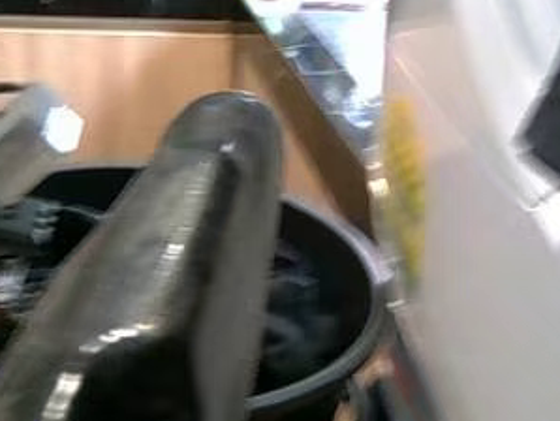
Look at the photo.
the point at (532, 61) distance from viewpoint: 0.222 m
estimated 3D distance, the point at (532, 61) to the point at (446, 79): 0.048 m
depth at the point at (450, 124): 0.269 m
